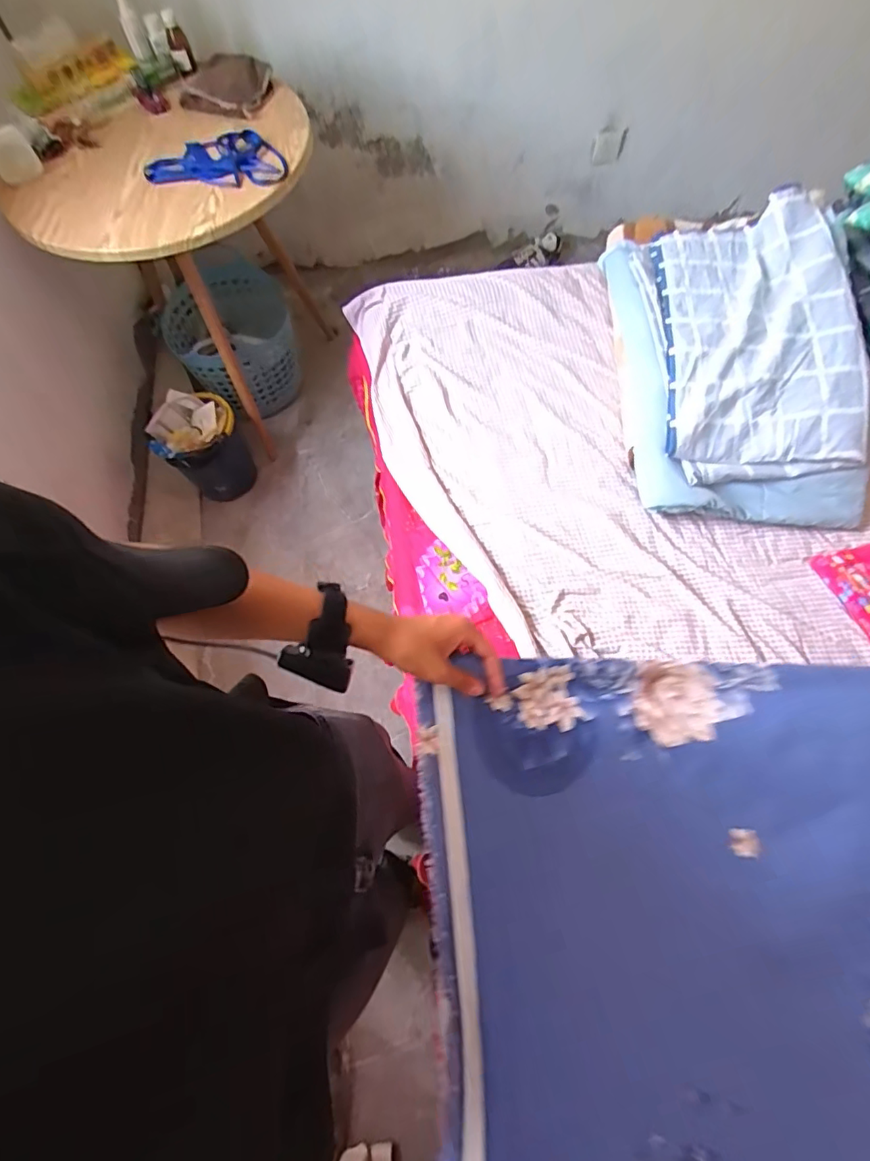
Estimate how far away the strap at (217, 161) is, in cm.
113.5
